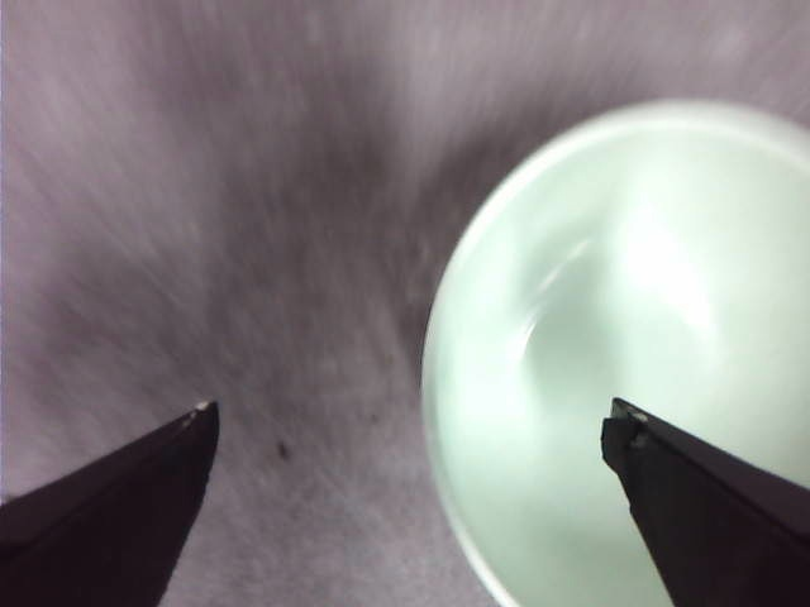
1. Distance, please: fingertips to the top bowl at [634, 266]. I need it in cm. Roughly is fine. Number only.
10
